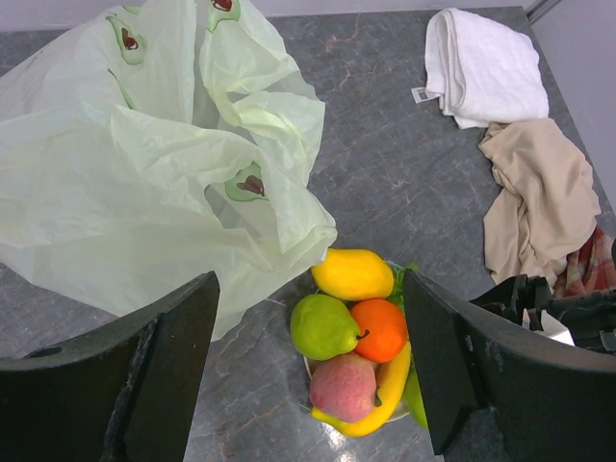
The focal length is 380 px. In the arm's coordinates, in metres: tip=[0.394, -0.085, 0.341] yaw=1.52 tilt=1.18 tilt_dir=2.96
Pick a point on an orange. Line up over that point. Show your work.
Orange: at (381, 321)
Going straight down, the gripper lands at: (265, 300)
Offset right in the picture ≈ 0.169 m
Offset up in the picture ≈ -0.003 m
Picture right, in the arm's axes = (cos(yaw), sin(yaw)) = (cos(1.52), sin(1.52)) = (0.051, 0.999)
Picture up, in the arm's axes = (-sin(yaw), cos(yaw)) = (-0.999, 0.051)
Move = offset right × picture right + offset up × picture up = 0.169 × (0.051, 0.999) + (-0.003) × (-0.999, 0.051) = (0.012, 0.169) m
Target = tip + move = (0.394, -0.085) + (0.012, 0.169) = (0.406, 0.084) m
Distance to move = √(0.012² + 0.169²) = 0.169 m
Lined up before the move (within 0.02 m)? 0.169 ≥ 0.02, so no
